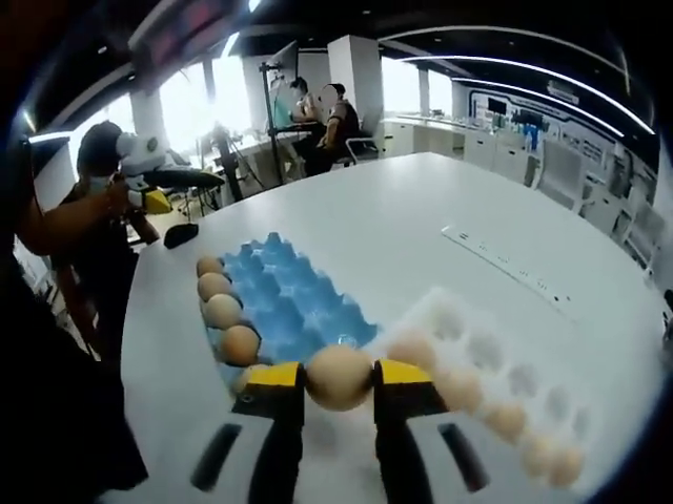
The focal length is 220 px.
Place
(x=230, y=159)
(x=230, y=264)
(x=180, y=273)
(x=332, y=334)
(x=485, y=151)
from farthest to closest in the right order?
(x=485, y=151) > (x=230, y=159) > (x=180, y=273) > (x=230, y=264) > (x=332, y=334)

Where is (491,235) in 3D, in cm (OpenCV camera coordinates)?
(28.8, -4.4, 34.7)

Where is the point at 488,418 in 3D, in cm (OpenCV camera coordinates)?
(11.1, 11.9, 10.3)

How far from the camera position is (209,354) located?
0.679 ft

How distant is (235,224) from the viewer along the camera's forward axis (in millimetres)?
455

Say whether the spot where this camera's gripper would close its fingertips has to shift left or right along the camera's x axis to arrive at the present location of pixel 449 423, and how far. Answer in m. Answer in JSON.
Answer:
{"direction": "right", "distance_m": 0.023}

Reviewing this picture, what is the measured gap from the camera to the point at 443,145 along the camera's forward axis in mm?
3011

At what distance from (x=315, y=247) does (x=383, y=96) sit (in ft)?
16.609

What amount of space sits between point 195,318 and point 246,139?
2.833m

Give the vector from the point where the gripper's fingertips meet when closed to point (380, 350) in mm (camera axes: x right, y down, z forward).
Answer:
(23, 22, 46)

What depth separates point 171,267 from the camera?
34.8 cm

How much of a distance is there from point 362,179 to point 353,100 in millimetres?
3892

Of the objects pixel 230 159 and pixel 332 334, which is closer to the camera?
pixel 332 334

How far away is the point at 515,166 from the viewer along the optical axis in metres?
1.612

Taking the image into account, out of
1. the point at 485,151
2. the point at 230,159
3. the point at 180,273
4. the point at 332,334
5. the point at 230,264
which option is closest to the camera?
the point at 332,334

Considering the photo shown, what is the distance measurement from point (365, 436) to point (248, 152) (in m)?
2.092

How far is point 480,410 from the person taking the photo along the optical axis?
4.45 inches

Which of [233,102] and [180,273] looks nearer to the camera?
[180,273]

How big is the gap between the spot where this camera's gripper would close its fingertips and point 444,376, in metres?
0.079

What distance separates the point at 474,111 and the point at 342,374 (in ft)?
24.119

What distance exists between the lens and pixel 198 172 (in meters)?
0.287

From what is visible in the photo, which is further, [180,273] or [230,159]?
[230,159]

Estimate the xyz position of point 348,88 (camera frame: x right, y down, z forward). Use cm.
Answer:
(16.7, -324.7, 329.4)

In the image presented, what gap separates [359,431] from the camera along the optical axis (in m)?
0.122

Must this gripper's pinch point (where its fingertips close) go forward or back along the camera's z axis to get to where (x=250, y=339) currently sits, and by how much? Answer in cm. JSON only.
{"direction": "forward", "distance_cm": 4.9}

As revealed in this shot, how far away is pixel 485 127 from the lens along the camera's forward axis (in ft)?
13.494

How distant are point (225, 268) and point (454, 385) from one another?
29.0cm
